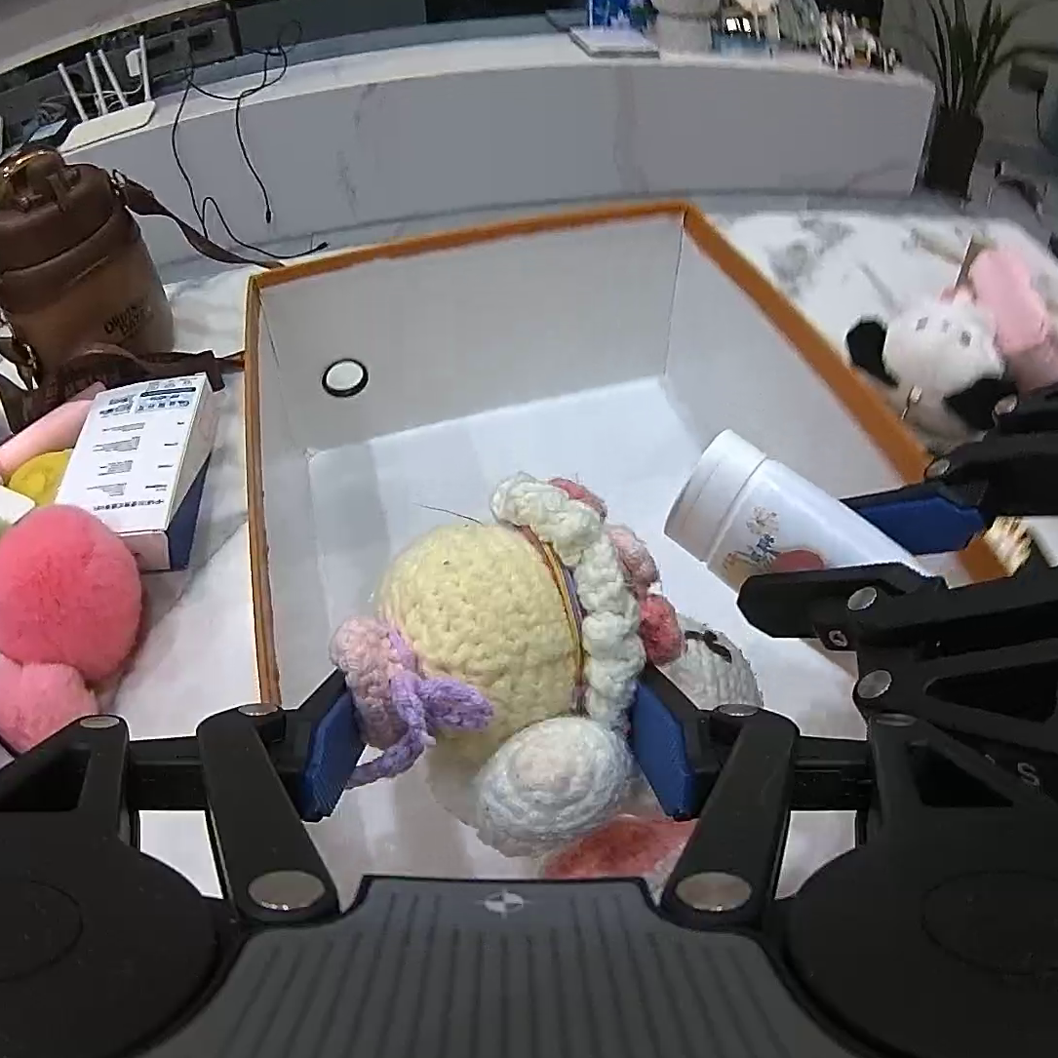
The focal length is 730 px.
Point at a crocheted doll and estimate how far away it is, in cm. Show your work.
Location: (499, 625)
Edge pixels: (377, 595), (627, 707)
Size in pixels = sqrt((627 - 377)**2 + (707 - 595)**2) = 274 px
Actual size ~ 5.4 cm
Distance = focal length * actual size / size in pixels = 730 * 5.4 / 274 = 14.4 cm
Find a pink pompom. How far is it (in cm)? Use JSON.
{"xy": [56, 601], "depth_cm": 26.7}
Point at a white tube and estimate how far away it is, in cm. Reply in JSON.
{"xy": [763, 521], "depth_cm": 17.2}
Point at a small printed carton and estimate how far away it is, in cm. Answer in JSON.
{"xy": [138, 462], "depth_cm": 34.7}
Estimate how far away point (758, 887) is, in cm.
6.0
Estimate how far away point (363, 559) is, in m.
0.340
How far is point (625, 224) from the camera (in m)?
0.330
